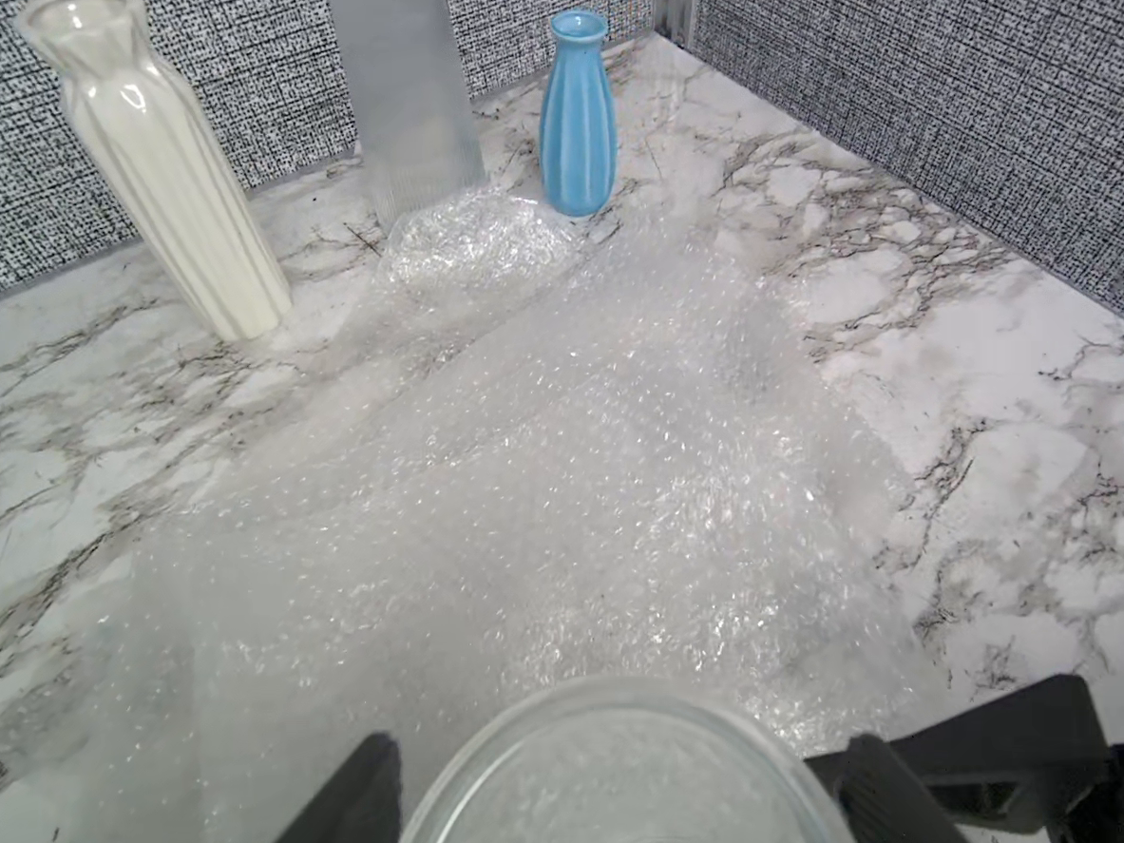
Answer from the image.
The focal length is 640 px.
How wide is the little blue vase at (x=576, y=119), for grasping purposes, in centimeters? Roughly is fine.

Around 5 cm, I'd say.

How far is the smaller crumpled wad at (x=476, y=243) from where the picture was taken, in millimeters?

469 mm or so.

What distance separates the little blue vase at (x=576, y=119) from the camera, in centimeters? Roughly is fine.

I'd say 44 cm.

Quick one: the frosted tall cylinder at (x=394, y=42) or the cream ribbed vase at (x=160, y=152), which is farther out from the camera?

The frosted tall cylinder is further away.

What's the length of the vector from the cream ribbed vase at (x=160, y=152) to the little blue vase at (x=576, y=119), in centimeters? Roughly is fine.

I'd say 25 cm.

